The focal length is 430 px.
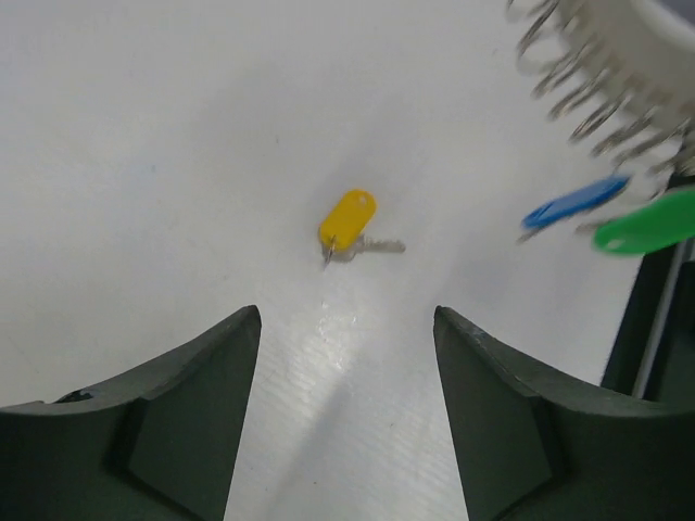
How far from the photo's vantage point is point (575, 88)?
35.2cm

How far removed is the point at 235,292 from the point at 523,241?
19.0cm

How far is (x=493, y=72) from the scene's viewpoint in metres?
0.34

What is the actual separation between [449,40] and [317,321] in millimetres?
253

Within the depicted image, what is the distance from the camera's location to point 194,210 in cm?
23.8

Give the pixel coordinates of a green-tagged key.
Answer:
[648,223]

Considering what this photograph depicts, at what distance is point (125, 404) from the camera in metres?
0.07

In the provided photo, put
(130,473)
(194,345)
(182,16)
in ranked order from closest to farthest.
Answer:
(130,473), (194,345), (182,16)

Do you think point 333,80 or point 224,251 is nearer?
point 224,251

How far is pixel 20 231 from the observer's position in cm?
21.2

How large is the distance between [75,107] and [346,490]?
10.12 inches

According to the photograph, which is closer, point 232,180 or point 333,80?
point 232,180

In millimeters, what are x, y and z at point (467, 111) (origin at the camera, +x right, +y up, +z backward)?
(87, 115, -314)

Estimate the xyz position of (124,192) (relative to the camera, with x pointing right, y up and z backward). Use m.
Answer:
(-0.124, 0.041, -0.232)

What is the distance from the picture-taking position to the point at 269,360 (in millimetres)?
220

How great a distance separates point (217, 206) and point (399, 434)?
16.0cm

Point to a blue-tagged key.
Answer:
[576, 203]

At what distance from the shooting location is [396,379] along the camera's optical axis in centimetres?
23.3

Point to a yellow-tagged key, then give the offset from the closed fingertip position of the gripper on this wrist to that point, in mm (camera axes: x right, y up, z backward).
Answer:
(348, 223), offset (1, 43, -100)

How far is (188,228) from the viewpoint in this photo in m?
0.23
